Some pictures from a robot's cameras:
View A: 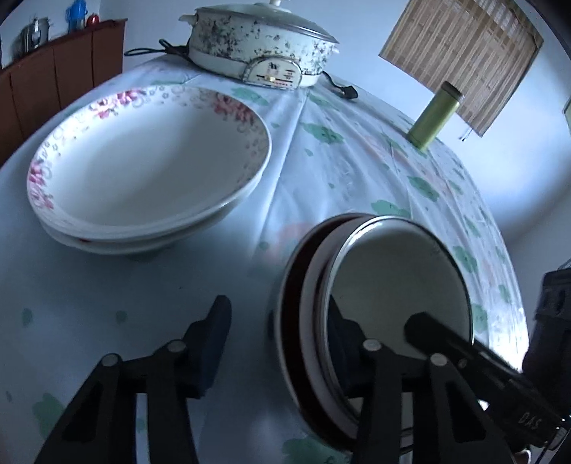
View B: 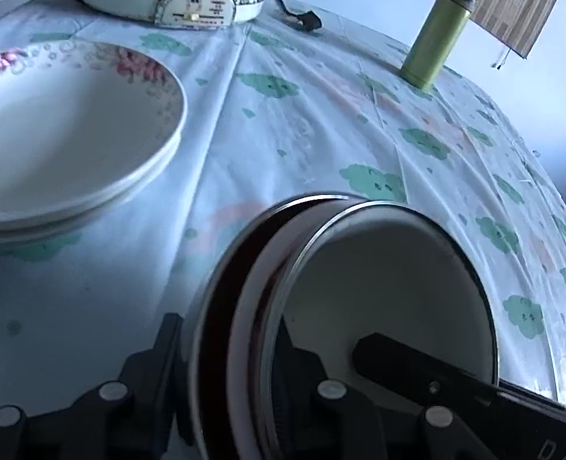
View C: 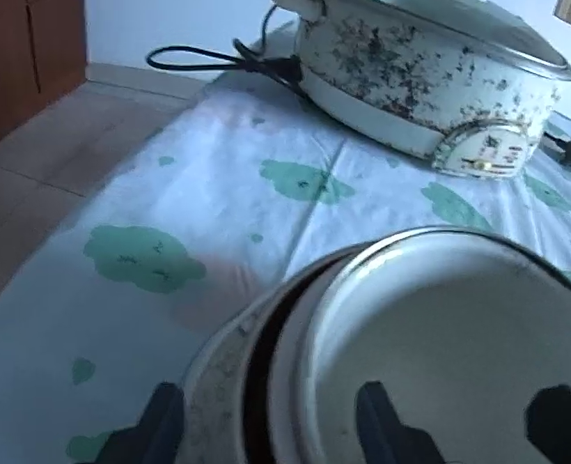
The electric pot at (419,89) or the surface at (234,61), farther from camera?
The surface at (234,61).
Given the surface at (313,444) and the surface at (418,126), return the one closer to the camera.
The surface at (313,444).
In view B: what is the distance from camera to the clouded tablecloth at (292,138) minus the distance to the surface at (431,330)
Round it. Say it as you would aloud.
Fifteen centimetres.
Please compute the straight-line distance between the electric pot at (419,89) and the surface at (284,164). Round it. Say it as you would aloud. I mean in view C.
Twelve centimetres.
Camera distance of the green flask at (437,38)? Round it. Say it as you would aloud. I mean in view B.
Forty-seven centimetres.
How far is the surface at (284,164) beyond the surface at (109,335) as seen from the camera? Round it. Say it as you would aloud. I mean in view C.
Thirteen centimetres.
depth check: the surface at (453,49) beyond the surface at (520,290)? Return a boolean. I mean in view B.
True
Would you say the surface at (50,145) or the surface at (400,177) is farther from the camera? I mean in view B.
The surface at (400,177).
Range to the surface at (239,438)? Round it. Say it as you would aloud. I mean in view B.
Seven centimetres.
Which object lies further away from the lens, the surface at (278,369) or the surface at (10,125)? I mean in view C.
The surface at (10,125).
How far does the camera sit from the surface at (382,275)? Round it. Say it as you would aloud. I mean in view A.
Fourteen centimetres.
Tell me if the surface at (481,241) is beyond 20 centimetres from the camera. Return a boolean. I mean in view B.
True
